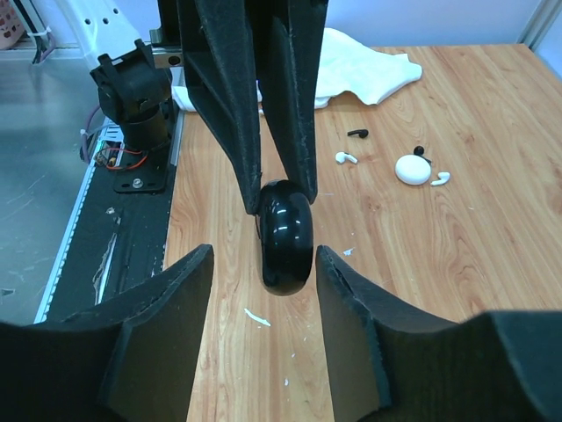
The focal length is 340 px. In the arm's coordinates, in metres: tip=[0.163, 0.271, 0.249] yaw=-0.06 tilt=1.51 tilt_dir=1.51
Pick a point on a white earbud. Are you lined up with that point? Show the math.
White earbud: pixel (342, 156)
Going straight down, the gripper lands at: (263, 253)
Gap right in the image ≈ 0.112 m
Gap up in the image ≈ 0.295 m
Image right, in the arm's axes = (cos(yaw), sin(yaw)) = (cos(-0.06), sin(-0.06)) = (0.998, -0.060)
Image up, in the arm's axes = (-sin(yaw), cos(yaw)) = (0.060, 0.998)
Move = gap right * image right + gap up * image up = 0.112 * (0.998, -0.060) + 0.295 * (0.060, 0.998) = (0.129, 0.288) m
Target = tip + move = (0.163, 0.271) + (0.129, 0.288) = (0.292, 0.559) m
Distance to move = sqrt(0.129^2 + 0.288^2) = 0.316 m
Lined up (within 0.02 m)? 0.316 >= 0.02, so no
